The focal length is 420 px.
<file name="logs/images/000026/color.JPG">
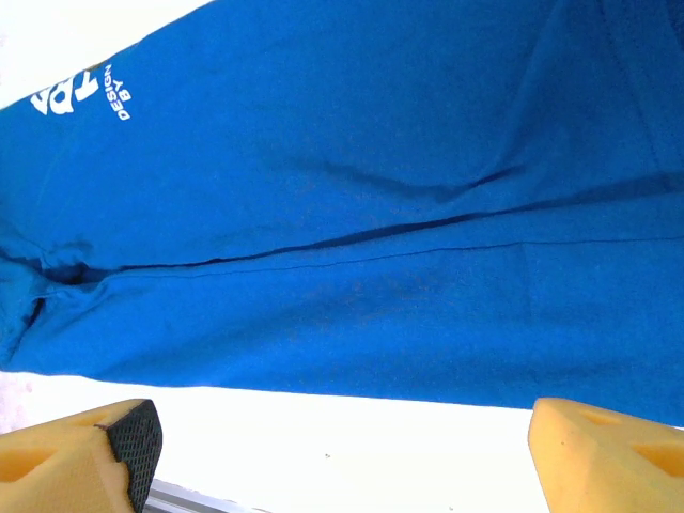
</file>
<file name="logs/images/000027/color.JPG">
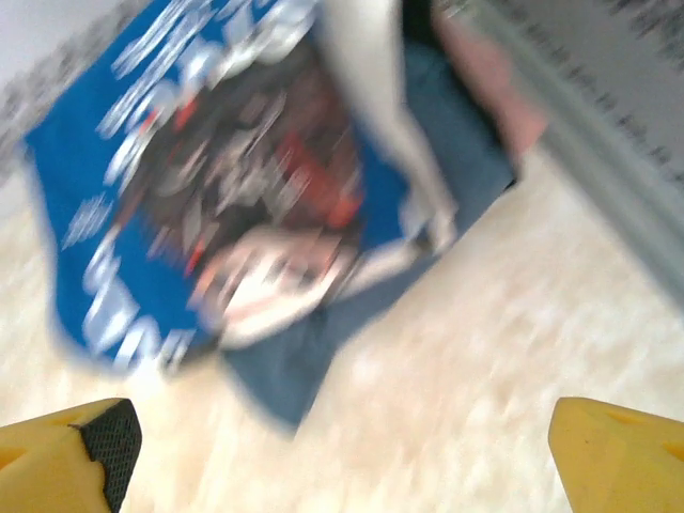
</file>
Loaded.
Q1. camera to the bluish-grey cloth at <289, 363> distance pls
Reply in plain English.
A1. Seen from the camera, the bluish-grey cloth at <289, 363> lies at a depth of 0.263m.

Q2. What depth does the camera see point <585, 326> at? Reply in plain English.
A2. Looking through the camera, point <585, 326> is about 0.259m away.

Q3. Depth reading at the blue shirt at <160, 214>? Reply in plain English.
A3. The distance between the lens and the blue shirt at <160, 214> is 0.242m.

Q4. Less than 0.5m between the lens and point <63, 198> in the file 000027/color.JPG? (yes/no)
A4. yes

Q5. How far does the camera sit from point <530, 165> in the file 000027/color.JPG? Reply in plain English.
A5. The distance between the lens and point <530, 165> in the file 000027/color.JPG is 0.300m.

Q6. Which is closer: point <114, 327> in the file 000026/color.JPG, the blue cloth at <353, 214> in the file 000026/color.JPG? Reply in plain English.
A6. In the comparison between point <114, 327> in the file 000026/color.JPG and the blue cloth at <353, 214> in the file 000026/color.JPG, the closer to the camera is the blue cloth at <353, 214> in the file 000026/color.JPG.

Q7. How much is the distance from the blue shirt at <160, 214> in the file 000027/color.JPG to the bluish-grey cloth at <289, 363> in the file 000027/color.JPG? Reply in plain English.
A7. A string stretched from the blue shirt at <160, 214> in the file 000027/color.JPG to the bluish-grey cloth at <289, 363> in the file 000027/color.JPG would measure 0.118m.

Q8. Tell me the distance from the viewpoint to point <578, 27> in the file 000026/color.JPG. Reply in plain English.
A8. Seen from the camera, point <578, 27> in the file 000026/color.JPG lies at a depth of 0.156m.

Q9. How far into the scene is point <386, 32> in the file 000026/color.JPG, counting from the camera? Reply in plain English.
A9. Point <386, 32> in the file 000026/color.JPG appears at a camera distance of 0.189m.

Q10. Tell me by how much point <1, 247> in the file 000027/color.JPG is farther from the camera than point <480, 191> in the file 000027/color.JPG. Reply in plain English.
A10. Relative to point <480, 191> in the file 000027/color.JPG, point <1, 247> in the file 000027/color.JPG is further back by 0.188m.

